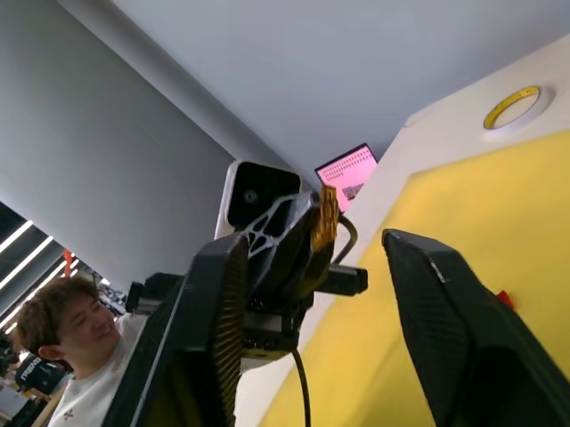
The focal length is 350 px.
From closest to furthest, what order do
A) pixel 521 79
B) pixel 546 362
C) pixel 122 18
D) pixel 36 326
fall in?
pixel 546 362
pixel 521 79
pixel 36 326
pixel 122 18

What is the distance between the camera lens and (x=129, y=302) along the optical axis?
0.599 ft

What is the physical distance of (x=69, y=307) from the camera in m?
0.863

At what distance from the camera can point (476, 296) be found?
0.065 meters

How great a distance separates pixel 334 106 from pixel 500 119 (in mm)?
483

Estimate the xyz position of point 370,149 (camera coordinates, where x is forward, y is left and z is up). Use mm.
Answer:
(932, -230, 163)

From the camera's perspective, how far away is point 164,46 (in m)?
1.114

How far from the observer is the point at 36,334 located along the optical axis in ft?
2.784

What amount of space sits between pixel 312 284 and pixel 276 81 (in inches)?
35.99

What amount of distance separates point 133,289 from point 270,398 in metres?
0.320

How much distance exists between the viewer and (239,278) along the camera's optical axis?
8.0cm

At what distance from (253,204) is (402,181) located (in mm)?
426

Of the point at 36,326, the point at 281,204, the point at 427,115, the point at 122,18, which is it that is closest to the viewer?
the point at 281,204

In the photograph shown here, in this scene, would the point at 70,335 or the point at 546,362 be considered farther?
the point at 70,335

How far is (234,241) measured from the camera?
0.278 ft

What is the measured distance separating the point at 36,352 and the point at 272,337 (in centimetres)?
99.5

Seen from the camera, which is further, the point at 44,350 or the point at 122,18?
the point at 122,18

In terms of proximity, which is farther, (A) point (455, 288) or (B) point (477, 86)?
(B) point (477, 86)

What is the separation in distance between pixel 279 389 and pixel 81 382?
0.690 m

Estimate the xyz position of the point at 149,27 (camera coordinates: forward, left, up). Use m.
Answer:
(1.077, 0.423, 0.570)

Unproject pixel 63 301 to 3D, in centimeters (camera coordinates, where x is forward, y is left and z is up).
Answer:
(86.1, 55.3, -22.9)

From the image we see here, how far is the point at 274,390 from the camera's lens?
0.440 metres

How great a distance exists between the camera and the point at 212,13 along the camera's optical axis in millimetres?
875
